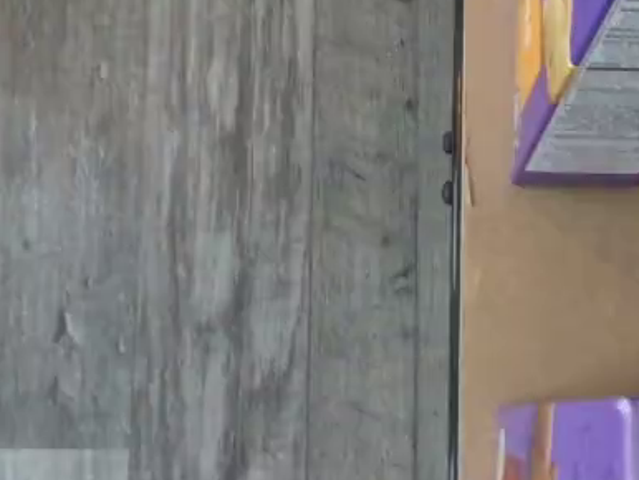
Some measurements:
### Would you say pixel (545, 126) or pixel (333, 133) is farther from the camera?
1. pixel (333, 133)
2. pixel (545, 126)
1.

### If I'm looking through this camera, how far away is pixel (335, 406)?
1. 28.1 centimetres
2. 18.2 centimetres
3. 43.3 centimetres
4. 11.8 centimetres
3.

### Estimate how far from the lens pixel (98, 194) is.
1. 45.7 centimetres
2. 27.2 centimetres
1.

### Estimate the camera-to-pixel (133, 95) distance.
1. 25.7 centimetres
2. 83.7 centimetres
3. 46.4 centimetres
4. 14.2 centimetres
3.

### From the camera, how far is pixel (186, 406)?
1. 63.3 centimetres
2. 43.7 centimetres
2.

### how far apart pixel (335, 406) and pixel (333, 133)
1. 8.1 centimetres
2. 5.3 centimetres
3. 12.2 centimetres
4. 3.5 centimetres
3.

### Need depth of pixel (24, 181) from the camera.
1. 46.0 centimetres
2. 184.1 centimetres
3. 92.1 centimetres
1.

